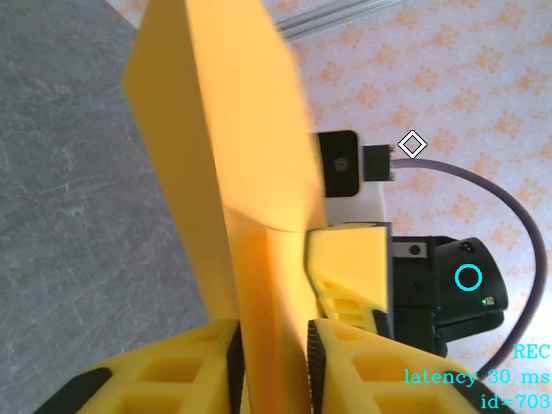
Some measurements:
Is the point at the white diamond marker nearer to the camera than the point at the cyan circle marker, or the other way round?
point at the cyan circle marker
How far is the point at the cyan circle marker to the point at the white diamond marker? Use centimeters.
53.1
